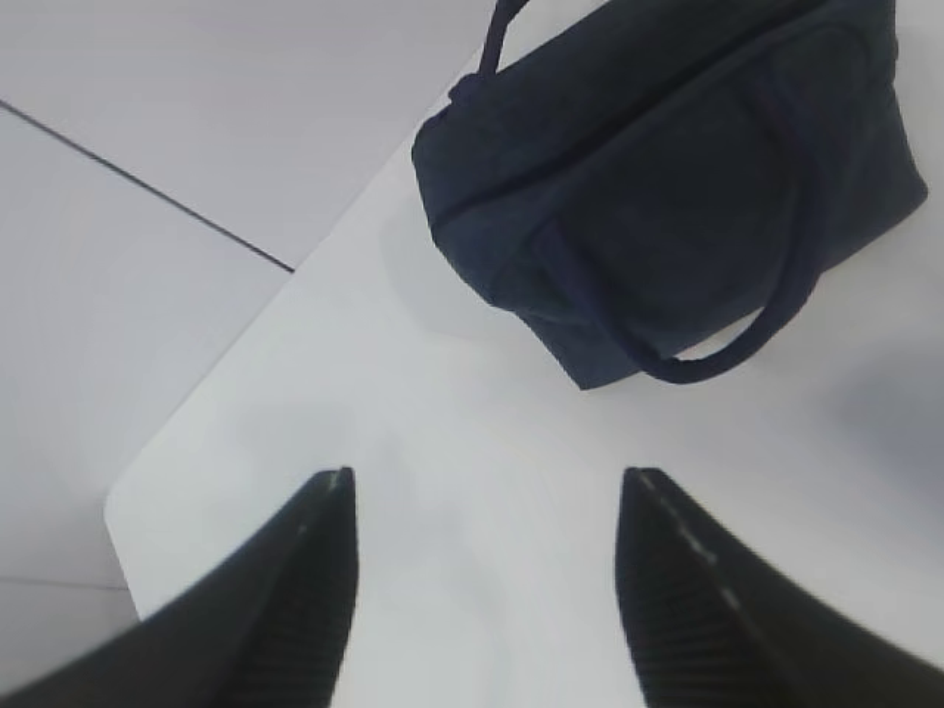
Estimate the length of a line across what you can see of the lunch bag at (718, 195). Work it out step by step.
True span ≈ 27.4 cm
Edge pixels: (421, 195), (927, 195)
Apparent span = 927 - 421 = 506 px
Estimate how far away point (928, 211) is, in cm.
40.5
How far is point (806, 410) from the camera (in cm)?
40.3
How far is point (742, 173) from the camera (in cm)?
32.6
